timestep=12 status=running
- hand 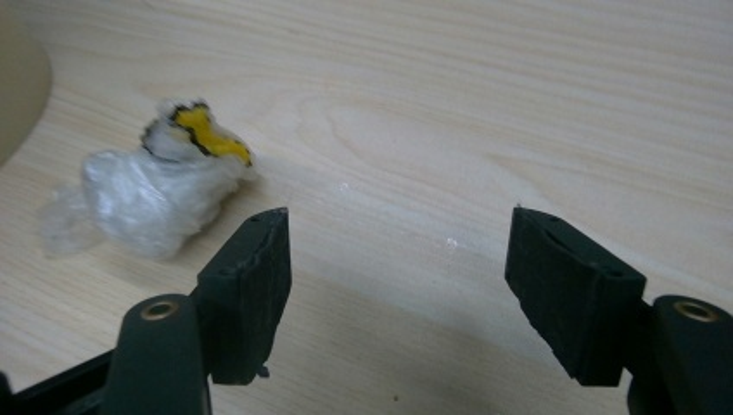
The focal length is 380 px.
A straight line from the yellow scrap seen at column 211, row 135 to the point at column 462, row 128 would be 4 in long.
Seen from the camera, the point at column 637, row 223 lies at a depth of 5 in.
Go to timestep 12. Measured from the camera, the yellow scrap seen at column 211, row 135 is 4 in away.
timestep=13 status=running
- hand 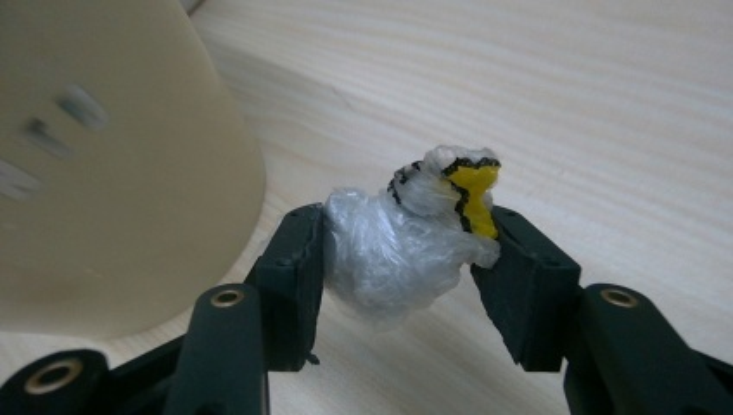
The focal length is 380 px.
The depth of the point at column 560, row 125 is 7 in.
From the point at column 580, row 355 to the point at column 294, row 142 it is 6 in.
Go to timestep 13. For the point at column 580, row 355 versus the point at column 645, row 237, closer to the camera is the point at column 580, row 355.
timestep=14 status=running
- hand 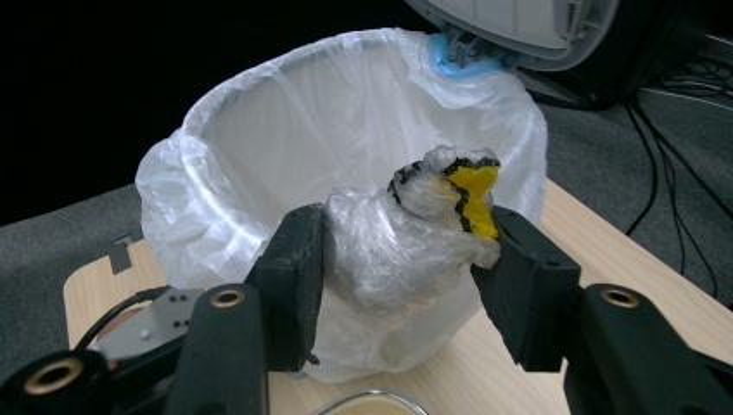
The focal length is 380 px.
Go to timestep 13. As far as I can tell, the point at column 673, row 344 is 2 in from the camera.
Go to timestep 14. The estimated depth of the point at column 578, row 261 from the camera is 17 in.
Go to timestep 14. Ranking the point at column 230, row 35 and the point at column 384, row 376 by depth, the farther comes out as the point at column 230, row 35.
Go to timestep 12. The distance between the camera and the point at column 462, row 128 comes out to 6 in.
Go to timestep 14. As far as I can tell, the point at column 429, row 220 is 4 in from the camera.
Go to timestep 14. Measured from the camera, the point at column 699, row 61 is 70 in away.
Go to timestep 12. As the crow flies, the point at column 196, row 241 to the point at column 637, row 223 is 6 in.
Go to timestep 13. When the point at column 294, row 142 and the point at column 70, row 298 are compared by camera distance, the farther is the point at column 294, row 142.
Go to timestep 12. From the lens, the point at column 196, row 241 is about 5 in away.
